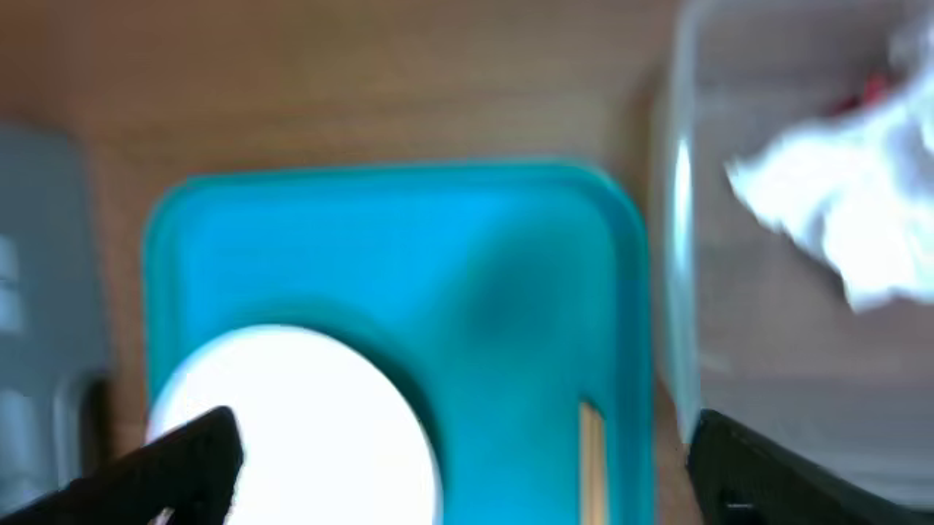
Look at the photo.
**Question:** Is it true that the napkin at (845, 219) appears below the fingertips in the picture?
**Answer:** No.

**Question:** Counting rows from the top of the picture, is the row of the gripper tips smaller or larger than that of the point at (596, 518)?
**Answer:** The row number is smaller for the gripper tips.

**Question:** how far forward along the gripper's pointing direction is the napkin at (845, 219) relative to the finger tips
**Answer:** Close to 14.5 cm.

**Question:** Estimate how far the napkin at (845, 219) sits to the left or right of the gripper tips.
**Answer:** I'd say 18.5 cm right.

